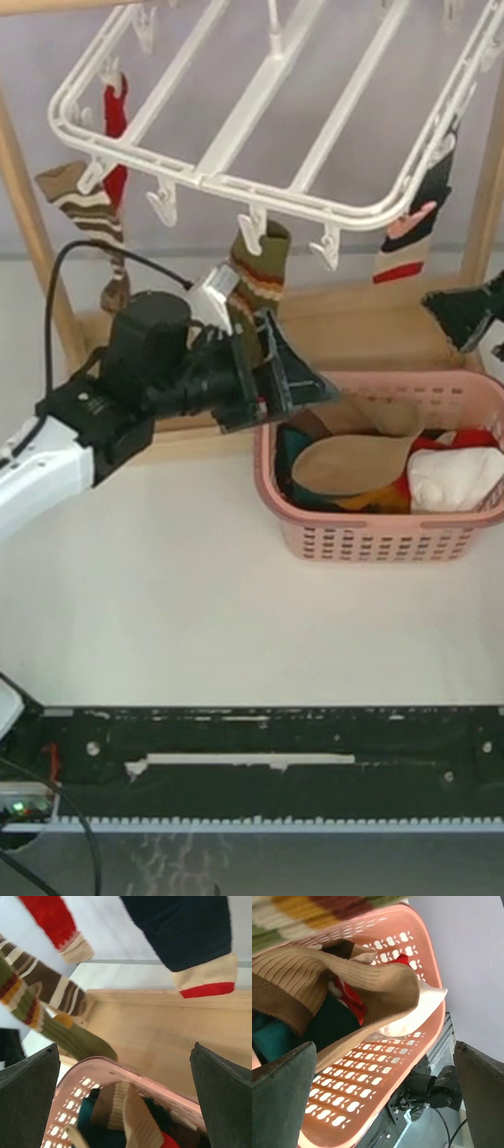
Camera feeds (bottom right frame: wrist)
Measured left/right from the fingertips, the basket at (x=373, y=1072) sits 1.6 centimetres left.
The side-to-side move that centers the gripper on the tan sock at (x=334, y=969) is 5.0 centimetres left.
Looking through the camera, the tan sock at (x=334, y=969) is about 22.9 centimetres away.
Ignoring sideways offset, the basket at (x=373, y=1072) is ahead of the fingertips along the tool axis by 5.7 centimetres.
